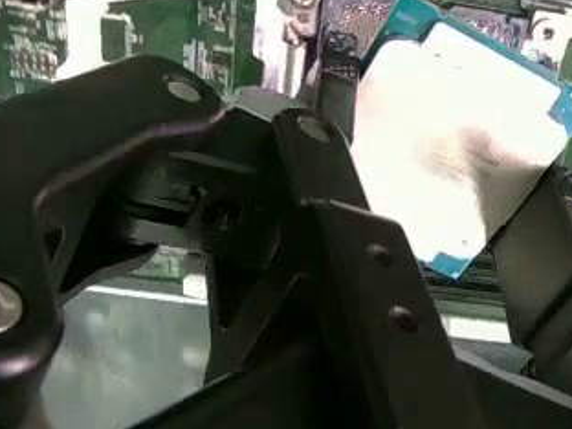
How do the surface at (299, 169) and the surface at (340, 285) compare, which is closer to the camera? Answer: The surface at (340, 285)
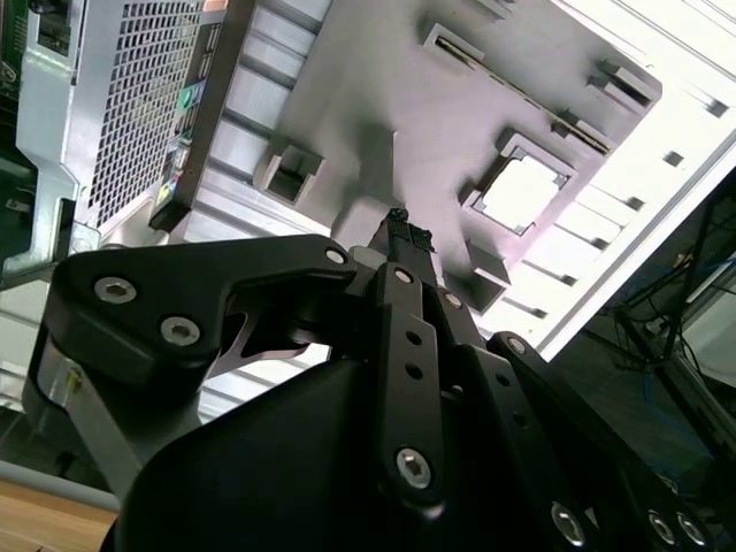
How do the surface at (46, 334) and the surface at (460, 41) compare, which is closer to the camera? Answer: The surface at (46, 334)
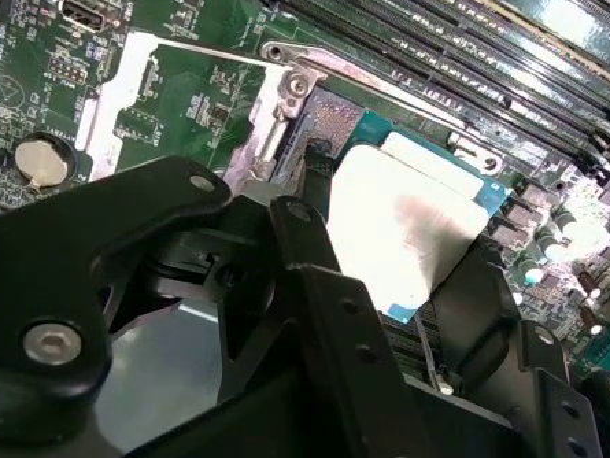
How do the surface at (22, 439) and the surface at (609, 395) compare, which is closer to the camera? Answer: The surface at (22, 439)
